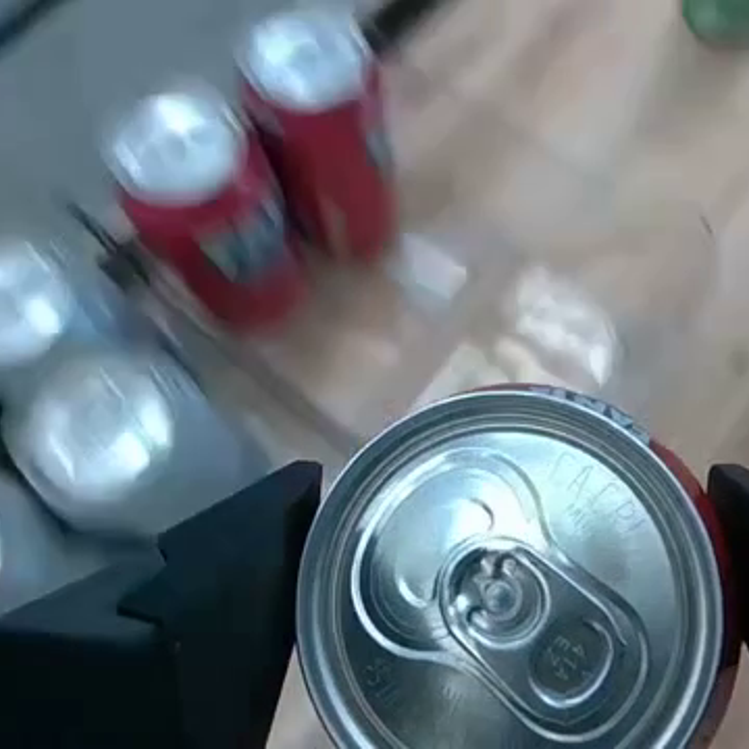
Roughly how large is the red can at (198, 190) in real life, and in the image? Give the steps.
Actual size ≈ 12.3 cm
Edges: (152, 97), (265, 324)
Size in the image = sqrt((265 - 152)^2 + (324 - 97)^2) = 254 px
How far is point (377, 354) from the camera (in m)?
0.378
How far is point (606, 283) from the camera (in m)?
0.393
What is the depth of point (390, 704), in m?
0.082
